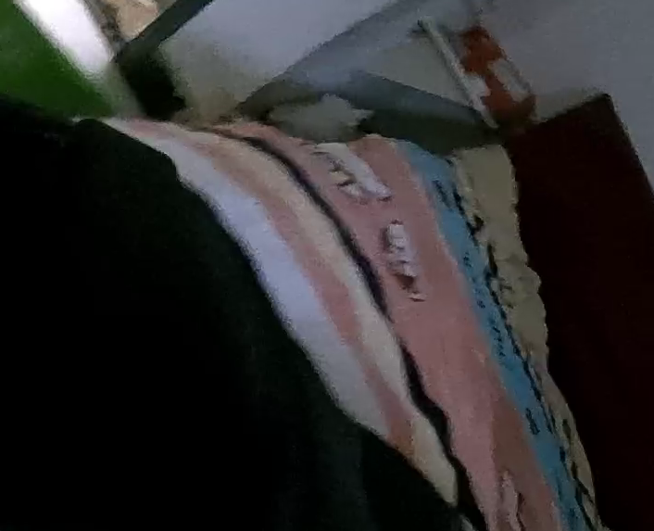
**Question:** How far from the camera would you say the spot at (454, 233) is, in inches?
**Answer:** 45.9 in.

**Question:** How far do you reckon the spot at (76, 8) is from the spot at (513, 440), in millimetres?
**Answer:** 1390 mm.

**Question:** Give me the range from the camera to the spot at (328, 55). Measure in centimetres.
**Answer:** 119.5 cm.

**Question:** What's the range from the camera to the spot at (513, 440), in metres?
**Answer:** 0.927 m.

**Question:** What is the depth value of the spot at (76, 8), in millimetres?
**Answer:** 1258 mm.

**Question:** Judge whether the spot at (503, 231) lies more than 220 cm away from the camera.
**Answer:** No.

